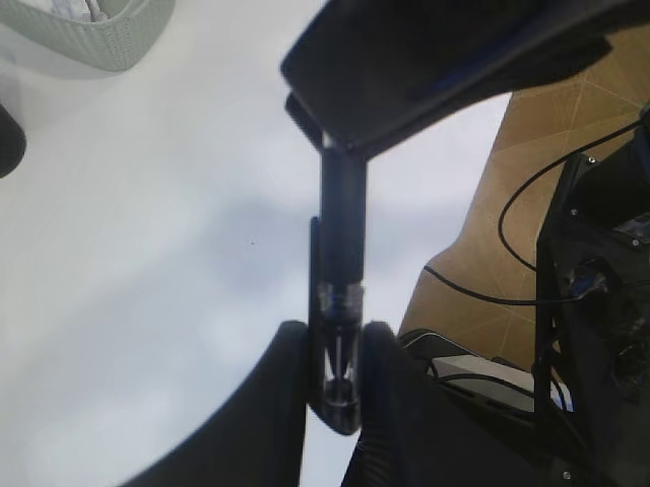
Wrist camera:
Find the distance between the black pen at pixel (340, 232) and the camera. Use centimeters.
9.7
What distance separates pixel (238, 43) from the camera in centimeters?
58.1
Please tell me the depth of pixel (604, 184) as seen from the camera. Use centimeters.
57.5
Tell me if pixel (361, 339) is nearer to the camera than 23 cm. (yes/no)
Yes
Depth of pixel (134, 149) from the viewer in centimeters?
52.2
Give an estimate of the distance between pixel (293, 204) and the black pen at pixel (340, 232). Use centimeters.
42.8
